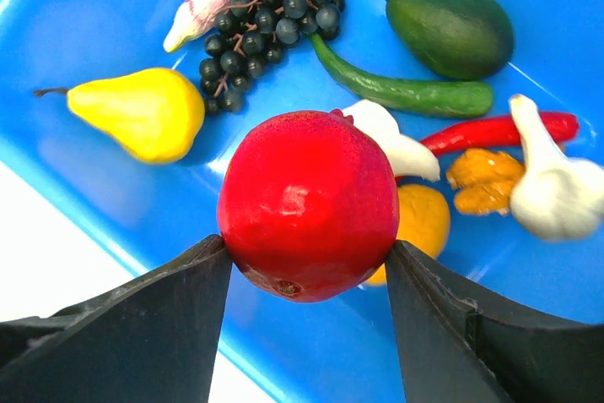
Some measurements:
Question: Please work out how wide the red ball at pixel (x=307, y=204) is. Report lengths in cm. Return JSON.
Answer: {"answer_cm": 6.6}

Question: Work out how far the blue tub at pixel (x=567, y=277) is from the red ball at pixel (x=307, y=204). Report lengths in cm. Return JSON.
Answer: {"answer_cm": 20.8}

